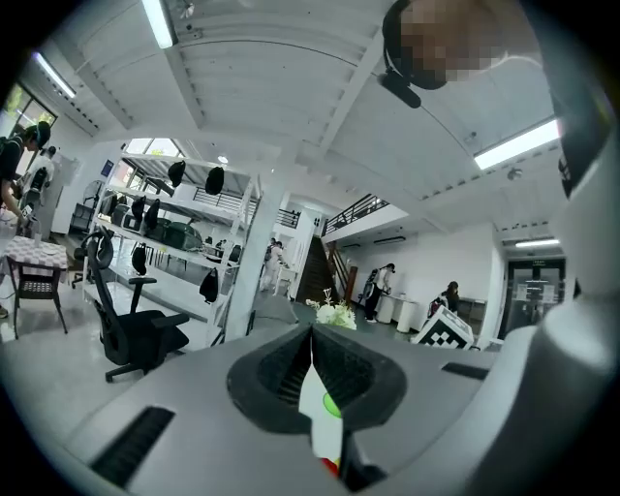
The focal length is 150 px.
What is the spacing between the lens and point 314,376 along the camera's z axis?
0.429 m

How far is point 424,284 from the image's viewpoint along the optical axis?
9.037ft

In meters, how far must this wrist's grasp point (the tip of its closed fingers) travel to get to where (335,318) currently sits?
0.406

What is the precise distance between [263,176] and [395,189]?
3.873m

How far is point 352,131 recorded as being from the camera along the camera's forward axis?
1420mm

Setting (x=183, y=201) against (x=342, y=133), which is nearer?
(x=183, y=201)

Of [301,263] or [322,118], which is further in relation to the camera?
[301,263]

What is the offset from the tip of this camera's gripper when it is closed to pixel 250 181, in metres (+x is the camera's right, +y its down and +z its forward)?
(-0.502, -0.657, 1.033)

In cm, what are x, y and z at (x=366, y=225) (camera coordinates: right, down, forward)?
(153.2, -68.5, 362.4)

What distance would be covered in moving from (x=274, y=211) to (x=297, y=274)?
219.2 centimetres

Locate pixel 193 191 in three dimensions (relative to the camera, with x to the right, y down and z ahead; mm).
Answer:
(-5053, -2663, 5217)

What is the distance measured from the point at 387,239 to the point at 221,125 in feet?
14.688

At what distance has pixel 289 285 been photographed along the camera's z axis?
12.268 ft

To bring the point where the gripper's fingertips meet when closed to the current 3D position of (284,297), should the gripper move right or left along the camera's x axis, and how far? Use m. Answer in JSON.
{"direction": "left", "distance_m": 0.290}

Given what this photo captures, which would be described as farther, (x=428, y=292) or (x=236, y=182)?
(x=428, y=292)

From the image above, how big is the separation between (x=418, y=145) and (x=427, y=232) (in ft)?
8.195

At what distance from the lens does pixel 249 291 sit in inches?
59.33

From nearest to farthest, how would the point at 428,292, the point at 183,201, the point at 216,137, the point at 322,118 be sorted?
1. the point at 183,201
2. the point at 322,118
3. the point at 216,137
4. the point at 428,292

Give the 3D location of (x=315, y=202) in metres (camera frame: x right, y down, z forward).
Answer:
(0.308, -2.004, 5.842)

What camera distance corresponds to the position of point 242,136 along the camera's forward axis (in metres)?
1.592

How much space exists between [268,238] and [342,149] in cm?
157.0

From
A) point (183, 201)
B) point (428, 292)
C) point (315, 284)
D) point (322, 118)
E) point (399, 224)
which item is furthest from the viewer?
point (315, 284)

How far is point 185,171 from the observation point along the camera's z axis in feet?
4.077

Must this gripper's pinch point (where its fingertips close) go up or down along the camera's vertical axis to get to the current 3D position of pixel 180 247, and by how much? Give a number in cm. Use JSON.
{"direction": "up", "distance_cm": 9.0}

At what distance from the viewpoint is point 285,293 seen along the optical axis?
385.7 cm

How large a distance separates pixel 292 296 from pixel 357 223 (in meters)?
2.708

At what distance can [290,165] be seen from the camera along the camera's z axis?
1696 mm
